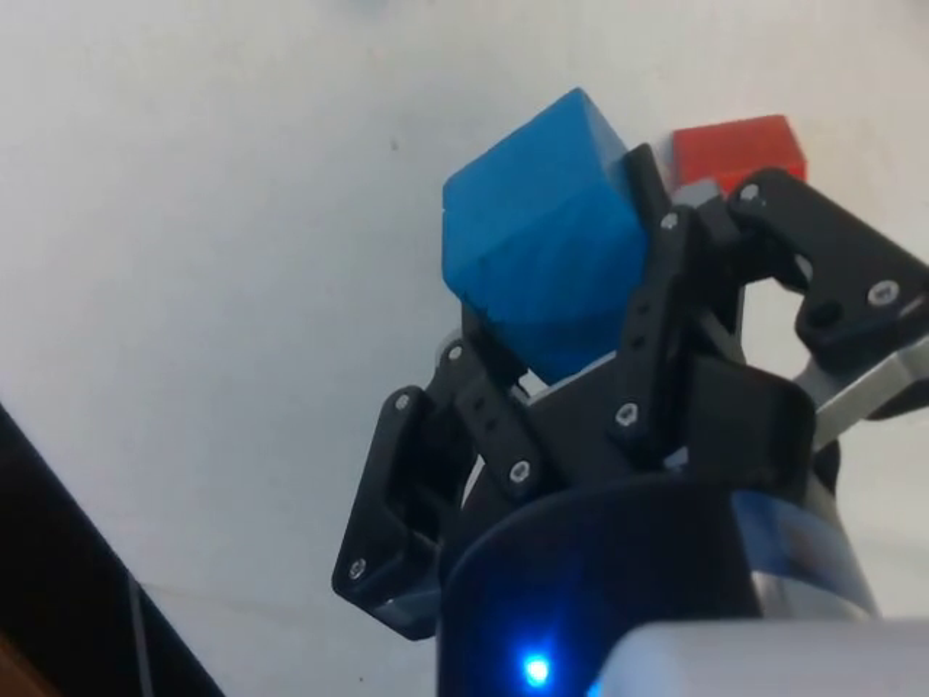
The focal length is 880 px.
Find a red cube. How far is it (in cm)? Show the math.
Pixel: (736, 151)
Edges: (671, 166), (798, 146)
Span in pixels = √((798 - 671)² + (166 - 146)²) = 129 px
Physical span ≈ 5.4 cm
Depth = focal length · physical span / span in pixels = 880 · 5.4 / 129 = 36.8 cm
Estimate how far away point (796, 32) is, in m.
0.38
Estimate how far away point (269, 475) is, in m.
0.57
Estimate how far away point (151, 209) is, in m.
0.46
